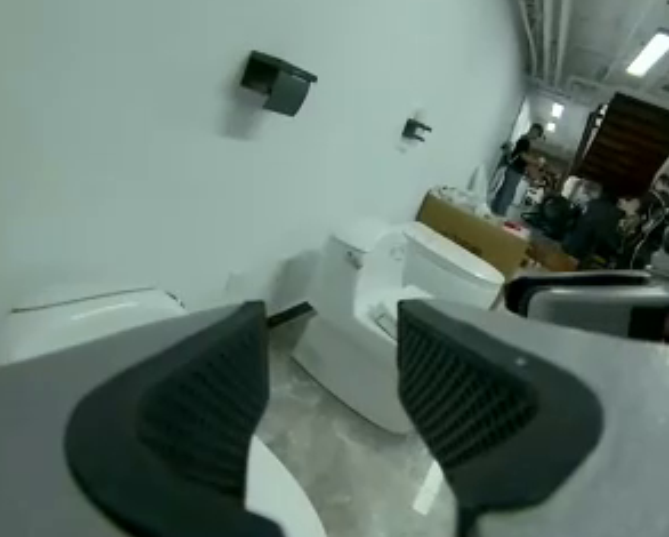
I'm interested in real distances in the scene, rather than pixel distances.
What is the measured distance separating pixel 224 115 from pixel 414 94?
1105 mm

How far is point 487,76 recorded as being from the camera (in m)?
2.381

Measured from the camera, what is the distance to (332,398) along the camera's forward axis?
4.576 ft

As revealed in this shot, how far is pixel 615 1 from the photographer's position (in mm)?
1892

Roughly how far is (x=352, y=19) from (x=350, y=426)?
4.682 feet

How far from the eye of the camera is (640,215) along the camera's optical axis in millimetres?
3774

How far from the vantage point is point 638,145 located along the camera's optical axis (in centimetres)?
393.3

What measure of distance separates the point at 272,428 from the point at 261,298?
0.484 metres

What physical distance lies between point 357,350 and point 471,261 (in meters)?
1.003

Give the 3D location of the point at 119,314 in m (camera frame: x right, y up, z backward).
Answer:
(-0.353, -0.096, -0.552)

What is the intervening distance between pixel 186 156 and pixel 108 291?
0.391 m

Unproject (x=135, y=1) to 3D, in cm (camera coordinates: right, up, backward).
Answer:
(-38.8, 46.9, -45.9)

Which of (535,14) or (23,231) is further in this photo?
(535,14)

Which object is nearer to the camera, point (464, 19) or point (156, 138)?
point (156, 138)

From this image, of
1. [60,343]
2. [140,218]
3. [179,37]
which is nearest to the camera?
[60,343]

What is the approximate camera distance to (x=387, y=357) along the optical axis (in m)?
1.228

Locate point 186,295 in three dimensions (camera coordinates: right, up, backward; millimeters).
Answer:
(-457, -103, -1073)

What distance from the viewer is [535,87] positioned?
4.399 m

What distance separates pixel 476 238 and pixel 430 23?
150.0 centimetres

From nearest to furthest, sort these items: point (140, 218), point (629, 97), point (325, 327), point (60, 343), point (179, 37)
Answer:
point (60, 343)
point (179, 37)
point (140, 218)
point (325, 327)
point (629, 97)

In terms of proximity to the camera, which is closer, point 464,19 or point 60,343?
point 60,343

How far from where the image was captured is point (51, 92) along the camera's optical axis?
0.462 m

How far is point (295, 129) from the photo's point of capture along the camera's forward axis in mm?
1020
